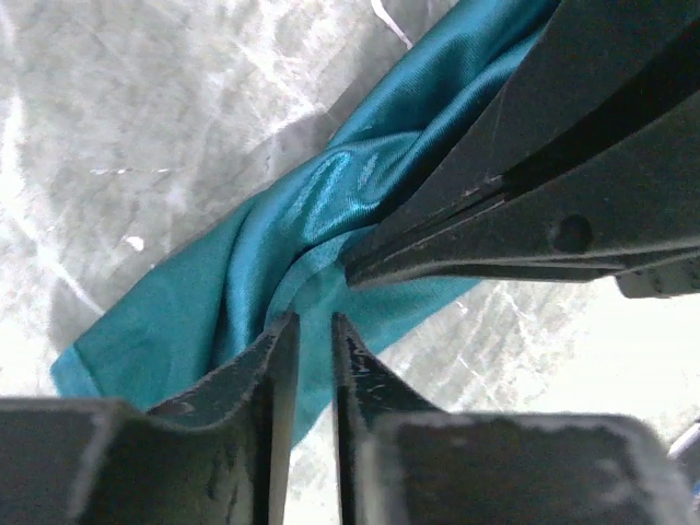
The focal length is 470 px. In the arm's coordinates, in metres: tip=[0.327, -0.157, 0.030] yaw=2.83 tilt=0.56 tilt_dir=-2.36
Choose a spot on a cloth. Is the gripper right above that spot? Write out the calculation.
Cloth: pixel (258, 270)
Going straight down, the gripper lands at: (306, 304)
Offset right in the image ≈ -0.017 m
Offset up in the image ≈ 0.020 m
Image right, in the arm's axes = (cos(yaw), sin(yaw)) = (cos(2.83), sin(2.83)) = (-0.952, 0.307)
Image up, in the arm's axes = (-sin(yaw), cos(yaw)) = (-0.307, -0.952)
Move = offset right × image right + offset up × image up = -0.017 × (-0.952, 0.307) + 0.020 × (-0.307, -0.952) = (0.010, -0.024) m
Goal = tip + move = (0.327, -0.157) + (0.010, -0.024) = (0.337, -0.181) m
Length of the move = √(0.010² + (-0.024)²) = 0.026 m
Lined up (within 0.02 m)? 0.026 ≥ 0.02, so no
